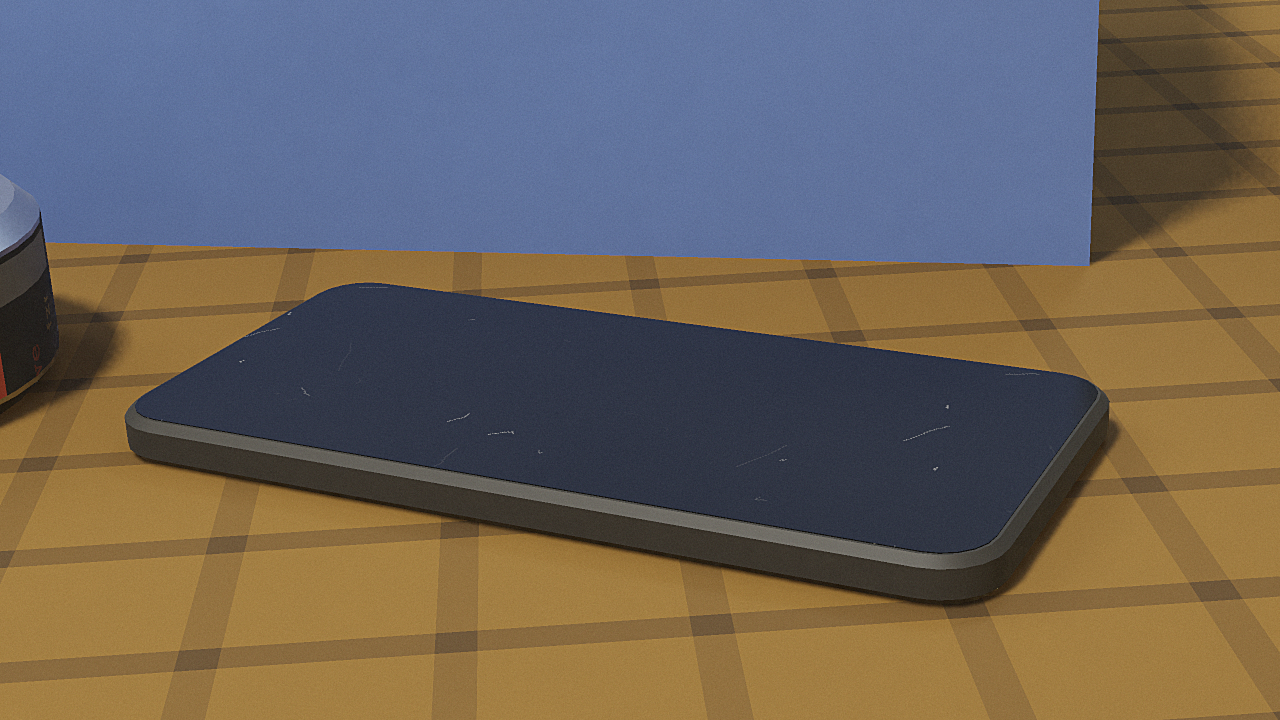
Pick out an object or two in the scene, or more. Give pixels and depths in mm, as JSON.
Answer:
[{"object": "phone", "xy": [643, 435], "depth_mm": 355}]

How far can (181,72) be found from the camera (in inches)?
18.48

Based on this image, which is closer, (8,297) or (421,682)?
(421,682)

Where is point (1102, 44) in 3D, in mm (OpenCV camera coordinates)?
(133, -91, 622)

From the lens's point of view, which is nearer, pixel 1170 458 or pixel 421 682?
pixel 421 682

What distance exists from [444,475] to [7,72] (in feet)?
0.621

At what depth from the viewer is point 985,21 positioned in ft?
1.419

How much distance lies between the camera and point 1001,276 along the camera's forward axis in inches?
17.47

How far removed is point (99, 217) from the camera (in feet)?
1.595

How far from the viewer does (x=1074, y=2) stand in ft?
1.404

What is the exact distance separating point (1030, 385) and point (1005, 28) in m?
0.096

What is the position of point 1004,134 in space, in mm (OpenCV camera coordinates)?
(74, -46, 440)

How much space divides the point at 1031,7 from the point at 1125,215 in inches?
2.65

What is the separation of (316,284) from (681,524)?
15.5 centimetres

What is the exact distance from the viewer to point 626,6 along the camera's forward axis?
445mm

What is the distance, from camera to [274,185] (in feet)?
1.559

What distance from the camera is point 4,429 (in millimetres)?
390

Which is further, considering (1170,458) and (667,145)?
(667,145)
